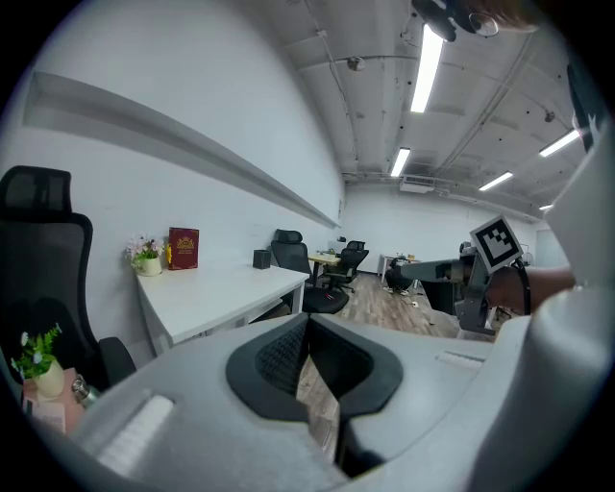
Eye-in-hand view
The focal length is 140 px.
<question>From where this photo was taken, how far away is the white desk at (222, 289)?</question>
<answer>Estimated at 51.7 centimetres.</answer>
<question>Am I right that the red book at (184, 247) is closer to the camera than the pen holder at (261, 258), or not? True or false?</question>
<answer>True</answer>
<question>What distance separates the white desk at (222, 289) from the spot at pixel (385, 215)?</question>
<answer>That's roughly 507.5 centimetres.</answer>
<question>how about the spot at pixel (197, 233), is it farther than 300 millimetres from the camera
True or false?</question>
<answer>True</answer>
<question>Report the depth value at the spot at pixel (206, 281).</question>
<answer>I'd say 56.5 centimetres.</answer>
